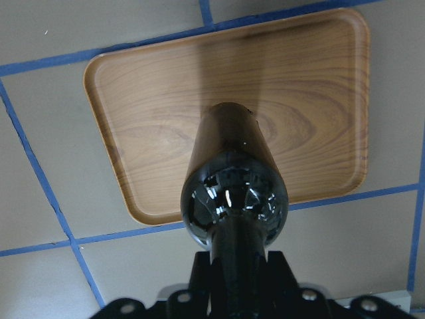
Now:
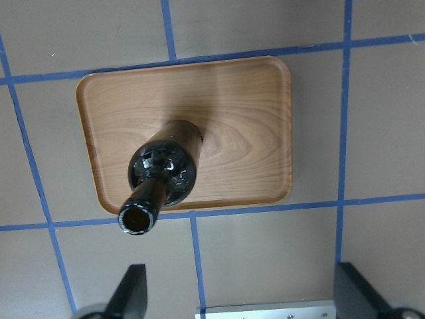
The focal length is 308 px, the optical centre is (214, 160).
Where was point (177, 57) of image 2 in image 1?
[214, 21]
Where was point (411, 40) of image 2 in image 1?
out of view
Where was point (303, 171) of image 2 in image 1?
[379, 152]
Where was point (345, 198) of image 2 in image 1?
out of view
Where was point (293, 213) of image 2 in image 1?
[364, 203]
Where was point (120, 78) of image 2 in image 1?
[140, 56]
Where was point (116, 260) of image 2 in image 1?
[155, 272]
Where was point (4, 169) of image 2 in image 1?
[6, 184]
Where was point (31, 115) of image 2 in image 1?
[30, 116]
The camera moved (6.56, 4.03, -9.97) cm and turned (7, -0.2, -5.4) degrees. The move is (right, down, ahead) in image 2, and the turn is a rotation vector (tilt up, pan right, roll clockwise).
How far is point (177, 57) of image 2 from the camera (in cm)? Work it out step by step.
In image 1: (214, 21)
Lens distortion: small
With the camera's turn undone = (214, 21) rotated by (-7, 0.2, 5.4) degrees = (226, 65)
Shift in x = 226 - 177 = 49 px
Pixels from centre = 226 - 214 = 12 px
Depth = (focal length × move right - pixels from centre × move ahead) / shift = (308 × 6.56 - 12 × (-9.97)) / 49 = (2020.48 - (-119.64)) / 49 = 2140.12 / 49 = 43.7 cm
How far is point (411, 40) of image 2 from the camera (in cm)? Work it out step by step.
In image 1: out of view, so can't triangulate
Depth by eye ≈ 42.2 cm
